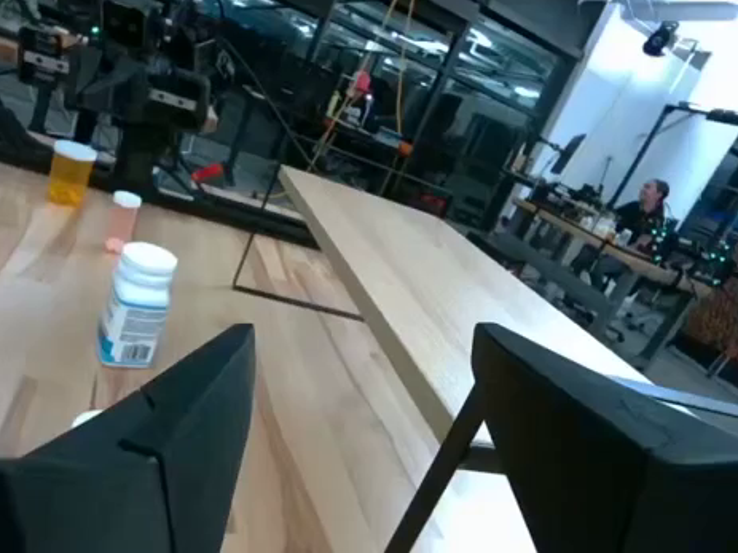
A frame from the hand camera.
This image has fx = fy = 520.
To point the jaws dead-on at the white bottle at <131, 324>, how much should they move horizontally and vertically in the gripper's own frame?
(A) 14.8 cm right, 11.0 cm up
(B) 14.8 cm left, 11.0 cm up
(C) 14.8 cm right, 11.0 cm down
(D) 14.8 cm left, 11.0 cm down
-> (D) 14.8 cm left, 11.0 cm down
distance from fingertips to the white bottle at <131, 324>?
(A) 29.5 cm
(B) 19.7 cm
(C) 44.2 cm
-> (A) 29.5 cm
